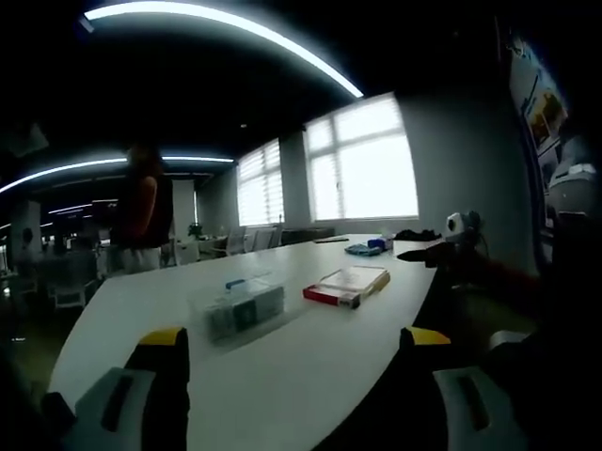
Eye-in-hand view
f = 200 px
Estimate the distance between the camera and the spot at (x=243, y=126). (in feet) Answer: 10 feet
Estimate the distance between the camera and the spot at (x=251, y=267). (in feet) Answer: 3 feet
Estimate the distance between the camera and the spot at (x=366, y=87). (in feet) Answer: 8 feet
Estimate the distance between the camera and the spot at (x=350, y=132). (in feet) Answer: 9 feet
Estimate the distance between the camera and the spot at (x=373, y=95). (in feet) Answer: 7 feet
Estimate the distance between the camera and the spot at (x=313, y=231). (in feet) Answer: 10 feet
